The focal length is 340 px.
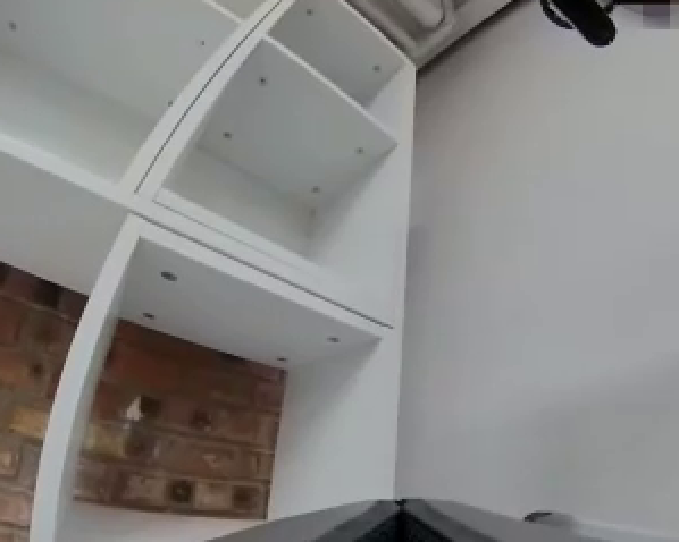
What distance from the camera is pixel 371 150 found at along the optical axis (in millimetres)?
581

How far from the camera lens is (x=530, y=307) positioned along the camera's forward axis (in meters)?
0.606

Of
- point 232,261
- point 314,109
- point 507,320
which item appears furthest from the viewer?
point 507,320

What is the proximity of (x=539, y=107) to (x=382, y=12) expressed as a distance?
0.748 metres

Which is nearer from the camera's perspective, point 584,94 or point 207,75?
point 207,75

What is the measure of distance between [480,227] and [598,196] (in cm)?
29.5

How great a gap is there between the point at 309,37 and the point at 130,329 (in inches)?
26.78

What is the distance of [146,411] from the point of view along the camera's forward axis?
0.473 m

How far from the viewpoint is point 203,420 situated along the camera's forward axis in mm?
516

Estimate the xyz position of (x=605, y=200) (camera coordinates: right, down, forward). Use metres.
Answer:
(0.521, -0.160, 0.563)

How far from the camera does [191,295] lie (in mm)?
344

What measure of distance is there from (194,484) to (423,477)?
1.475ft

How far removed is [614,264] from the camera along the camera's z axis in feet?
1.632

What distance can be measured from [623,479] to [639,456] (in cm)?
4.2

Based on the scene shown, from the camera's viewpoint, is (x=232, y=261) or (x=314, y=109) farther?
(x=314, y=109)

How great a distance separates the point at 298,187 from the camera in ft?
2.224

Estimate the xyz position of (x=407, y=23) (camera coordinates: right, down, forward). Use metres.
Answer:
(0.229, -0.974, 1.201)

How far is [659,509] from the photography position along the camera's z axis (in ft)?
0.885

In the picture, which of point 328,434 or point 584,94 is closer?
point 328,434

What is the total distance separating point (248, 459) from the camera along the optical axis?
53.0 centimetres

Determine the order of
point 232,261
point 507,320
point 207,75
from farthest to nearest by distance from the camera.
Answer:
point 507,320 > point 207,75 > point 232,261

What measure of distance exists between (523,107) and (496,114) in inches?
3.91

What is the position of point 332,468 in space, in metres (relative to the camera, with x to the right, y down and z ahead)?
(-0.014, 0.228, 0.359)
